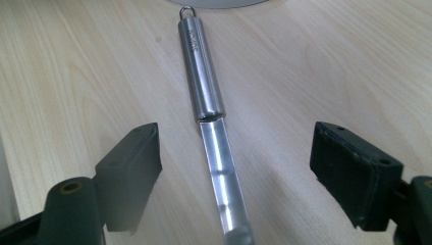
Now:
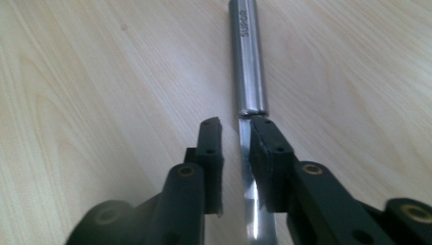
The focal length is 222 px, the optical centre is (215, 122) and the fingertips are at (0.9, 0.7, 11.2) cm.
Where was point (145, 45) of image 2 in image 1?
[176, 54]
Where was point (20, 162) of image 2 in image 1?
[68, 154]
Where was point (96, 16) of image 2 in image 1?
[134, 30]
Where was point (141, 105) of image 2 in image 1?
[173, 107]
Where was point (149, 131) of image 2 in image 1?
[180, 129]
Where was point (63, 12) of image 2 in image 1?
[106, 27]
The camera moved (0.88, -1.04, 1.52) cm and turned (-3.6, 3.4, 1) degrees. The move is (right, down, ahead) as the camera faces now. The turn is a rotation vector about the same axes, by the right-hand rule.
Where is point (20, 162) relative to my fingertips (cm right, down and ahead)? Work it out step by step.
Same point in image 1: (68, 154)
Lens distortion: small
With the camera's turn undone = (68, 154) rotated by (3.6, -3.4, -1) degrees = (50, 144)
Shift in x = 50 − 20 = 30 px
Pixels from centre = 50 − 215 = -165 px
Depth = (focal length × move right − pixels from centre × move ahead) ÷ shift = (222 × 0.88 − (-165) × 1.52) ÷ 30 = (195.36 − (-250.8)) ÷ 30 = 446.16 ÷ 30 = 14.9 cm
Right of the camera = (x − centre x) × depth ÷ focal length = (20 − 215) × 14.9 ÷ 222 = -13.1 cm
Down from the camera = (y − centre y) × depth ÷ focal length = (162 − 122) × 14.9 ÷ 222 = 2.7 cm
From the fingertips = (right, down, depth) − fingertips = (-13.1, 2.7, 14.9) − (0.9, 0.7, 11.2) = (-14.0, 2.0, 3.7) cm
Between the fingers? no
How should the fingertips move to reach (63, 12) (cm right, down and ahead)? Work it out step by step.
Same point in image 1: (106, 27)
Lens distortion: small
With the camera's turn undone = (106, 27) rotated by (3.6, -3.4, -1) degrees = (84, 9)
Shift in x = 84 − 63 = 21 px
Pixels from centre = 84 − 215 = -131 px
Depth = (focal length × move right − pixels from centre × move ahead) ÷ shift = (222 × 0.88 − (-131) × 1.52) ÷ 21 = (195.36 − (-199.12)) ÷ 21 = 394.48 ÷ 21 = 18.8 cm
Right of the camera ≈ -13.0 cm
Down from the camera ≈ -9.4 cm
From the fingertips = (right, down, depth) − fingertips = (-13.0, -9.4, 18.8) − (0.9, 0.7, 11.2) = (-13.9, -10.1, 7.6) cm
Between the fingers? no
